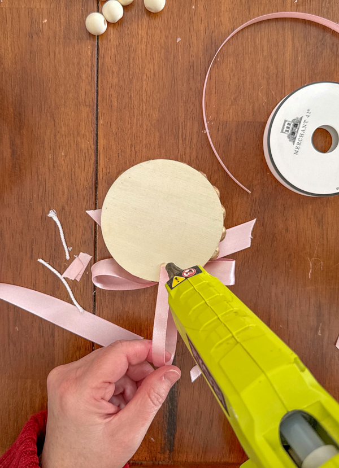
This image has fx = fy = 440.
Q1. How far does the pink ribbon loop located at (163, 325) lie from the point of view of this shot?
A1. 31.4 cm

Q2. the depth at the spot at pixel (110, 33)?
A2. 33.5 cm

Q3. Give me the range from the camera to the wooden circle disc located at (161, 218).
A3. 31.2 cm

